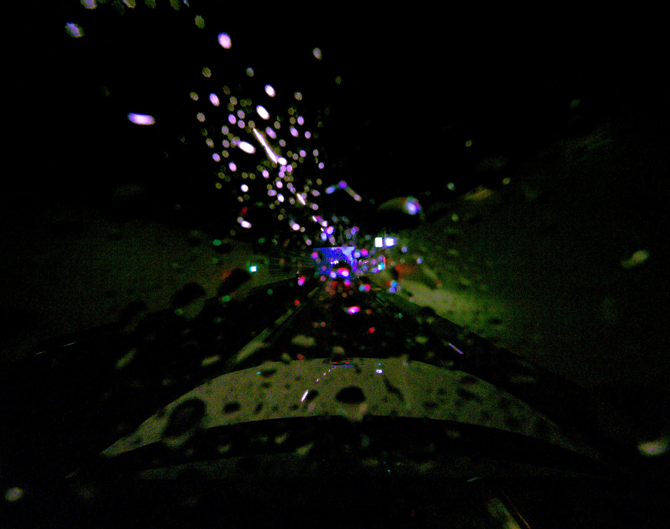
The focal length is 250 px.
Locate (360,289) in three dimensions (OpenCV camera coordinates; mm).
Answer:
(1198, 1546, 14625)

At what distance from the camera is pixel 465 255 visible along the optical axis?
553 centimetres

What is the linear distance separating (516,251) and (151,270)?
9.97 m

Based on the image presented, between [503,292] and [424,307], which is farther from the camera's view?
[424,307]

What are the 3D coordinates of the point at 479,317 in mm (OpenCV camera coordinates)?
(2853, 1095, 5102)

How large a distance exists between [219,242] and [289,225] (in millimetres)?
9160

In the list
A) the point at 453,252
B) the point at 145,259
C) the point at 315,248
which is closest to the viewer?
the point at 453,252

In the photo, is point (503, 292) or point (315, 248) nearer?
point (503, 292)

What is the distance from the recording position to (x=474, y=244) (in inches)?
204

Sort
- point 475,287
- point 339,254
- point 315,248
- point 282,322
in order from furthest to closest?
point 315,248 > point 339,254 > point 282,322 > point 475,287

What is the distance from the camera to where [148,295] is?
8074 mm

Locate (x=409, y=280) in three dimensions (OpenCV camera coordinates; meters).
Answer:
(2.83, 0.72, 10.18)

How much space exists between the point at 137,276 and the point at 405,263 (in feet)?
31.1

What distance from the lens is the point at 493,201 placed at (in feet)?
14.8

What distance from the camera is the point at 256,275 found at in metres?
18.0

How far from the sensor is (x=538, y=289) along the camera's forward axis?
3.57 meters

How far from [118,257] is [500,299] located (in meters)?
9.48

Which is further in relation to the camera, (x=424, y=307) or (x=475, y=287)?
(x=424, y=307)

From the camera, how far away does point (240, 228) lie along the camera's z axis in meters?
15.4

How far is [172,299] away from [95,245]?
10.8ft

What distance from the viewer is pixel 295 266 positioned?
103ft

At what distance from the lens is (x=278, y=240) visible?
946 inches

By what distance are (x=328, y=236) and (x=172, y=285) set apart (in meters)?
24.0
